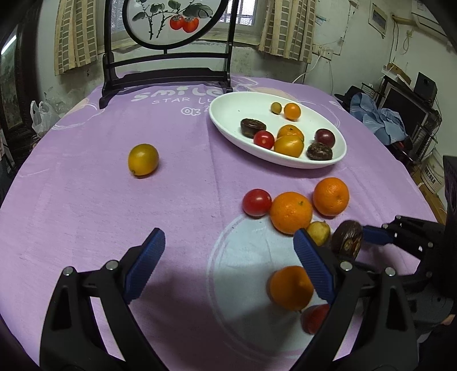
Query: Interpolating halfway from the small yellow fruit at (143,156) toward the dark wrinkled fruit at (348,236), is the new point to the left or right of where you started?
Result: right
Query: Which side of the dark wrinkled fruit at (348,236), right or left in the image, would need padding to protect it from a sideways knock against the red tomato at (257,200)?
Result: left
